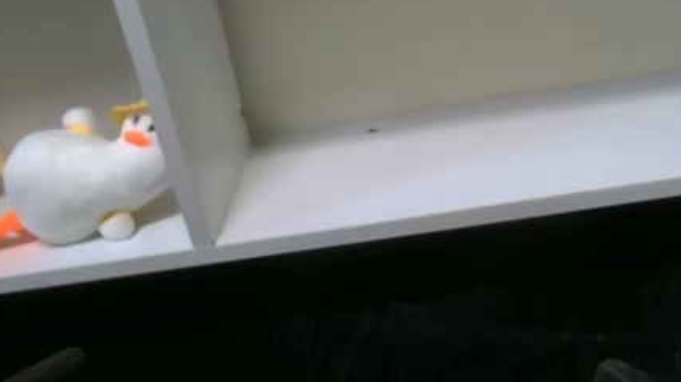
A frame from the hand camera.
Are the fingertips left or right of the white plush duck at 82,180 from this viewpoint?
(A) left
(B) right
B
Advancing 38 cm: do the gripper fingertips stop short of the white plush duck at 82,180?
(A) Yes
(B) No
B
